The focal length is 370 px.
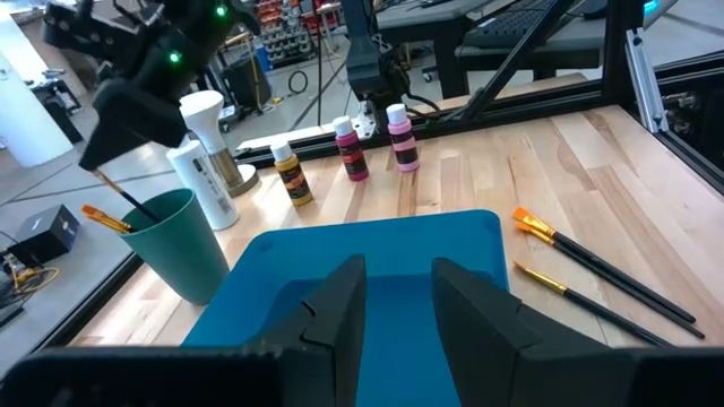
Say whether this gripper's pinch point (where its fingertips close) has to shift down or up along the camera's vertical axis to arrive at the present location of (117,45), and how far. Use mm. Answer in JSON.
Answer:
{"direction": "up", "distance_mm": 150}

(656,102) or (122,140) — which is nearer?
(122,140)

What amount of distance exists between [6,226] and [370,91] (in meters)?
4.20

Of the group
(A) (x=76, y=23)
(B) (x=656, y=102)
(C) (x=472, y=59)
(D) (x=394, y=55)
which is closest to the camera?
(A) (x=76, y=23)

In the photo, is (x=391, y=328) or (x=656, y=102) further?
(x=656, y=102)

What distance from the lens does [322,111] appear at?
12.030 ft

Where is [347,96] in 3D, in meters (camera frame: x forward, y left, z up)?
(3.814, 0.182, 1.147)

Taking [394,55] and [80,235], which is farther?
[80,235]

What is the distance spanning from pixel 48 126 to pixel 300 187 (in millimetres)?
5805

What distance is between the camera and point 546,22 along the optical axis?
514 millimetres

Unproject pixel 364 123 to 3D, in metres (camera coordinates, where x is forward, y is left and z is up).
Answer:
(0.685, 0.001, 0.155)

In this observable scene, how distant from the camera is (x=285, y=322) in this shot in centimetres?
6.7

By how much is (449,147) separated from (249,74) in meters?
4.02

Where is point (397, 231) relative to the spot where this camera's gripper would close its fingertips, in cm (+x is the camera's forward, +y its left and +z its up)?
(24.7, -2.1, -0.5)

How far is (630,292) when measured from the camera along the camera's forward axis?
0.29 m

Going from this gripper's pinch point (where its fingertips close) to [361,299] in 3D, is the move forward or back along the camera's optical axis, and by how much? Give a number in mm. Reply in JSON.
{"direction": "back", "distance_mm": 18}

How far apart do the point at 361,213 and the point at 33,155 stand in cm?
591.5

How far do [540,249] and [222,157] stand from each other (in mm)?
527

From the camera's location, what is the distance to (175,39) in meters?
0.31

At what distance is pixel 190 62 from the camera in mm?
324

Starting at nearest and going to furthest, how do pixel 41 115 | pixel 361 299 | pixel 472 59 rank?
1. pixel 361 299
2. pixel 472 59
3. pixel 41 115

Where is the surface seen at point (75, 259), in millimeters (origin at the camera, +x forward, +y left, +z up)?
(2530, 2027, -369)

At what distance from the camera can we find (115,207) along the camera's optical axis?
3.04 m

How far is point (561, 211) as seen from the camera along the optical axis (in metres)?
0.40

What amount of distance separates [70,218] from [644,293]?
3.71 meters

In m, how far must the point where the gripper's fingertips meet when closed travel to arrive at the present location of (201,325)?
0.26

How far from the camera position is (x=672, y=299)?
281mm
